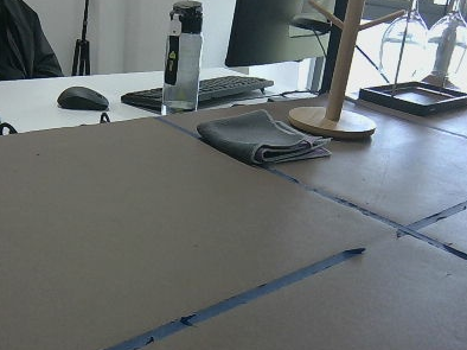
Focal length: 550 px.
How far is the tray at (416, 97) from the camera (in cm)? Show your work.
Actual span ≈ 19.0 cm
Edges: (365, 87), (465, 107)
Apparent span = √((465 - 365)² + (107 - 87)²) = 102 px
Distance = focal length × actual span / apparent span = 550 × 19.0 / 102 = 102.5 cm
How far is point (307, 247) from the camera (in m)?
0.463
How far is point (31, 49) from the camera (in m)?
1.646
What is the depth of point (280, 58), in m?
1.140
